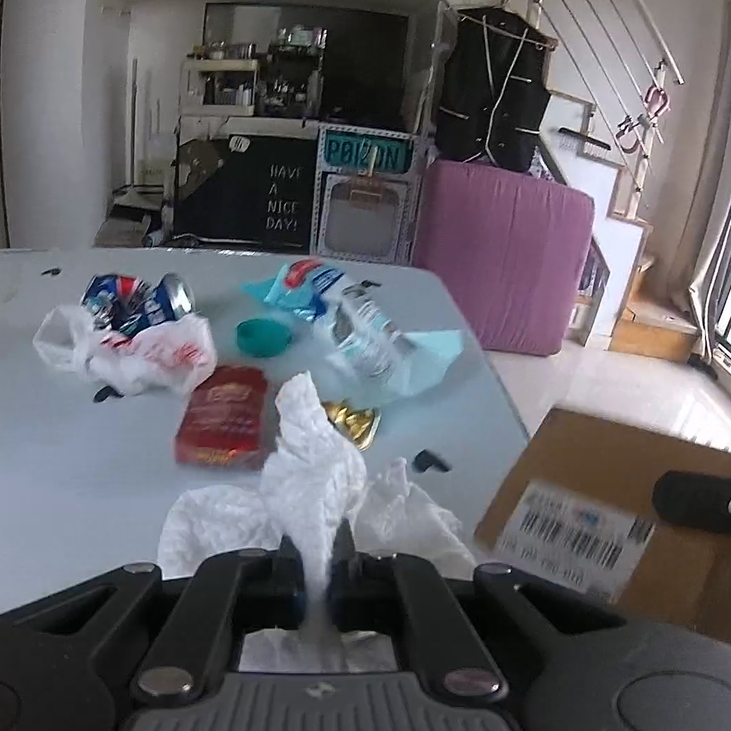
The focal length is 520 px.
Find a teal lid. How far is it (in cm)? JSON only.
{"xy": [262, 337], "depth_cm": 46.4}
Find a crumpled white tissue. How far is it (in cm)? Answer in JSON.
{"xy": [312, 472], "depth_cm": 13.8}
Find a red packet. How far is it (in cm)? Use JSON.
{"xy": [225, 417], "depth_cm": 33.7}
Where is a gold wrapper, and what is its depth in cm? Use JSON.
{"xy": [355, 421], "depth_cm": 35.3}
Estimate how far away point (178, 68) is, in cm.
205.7
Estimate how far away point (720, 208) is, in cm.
205.8
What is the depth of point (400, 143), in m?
1.863
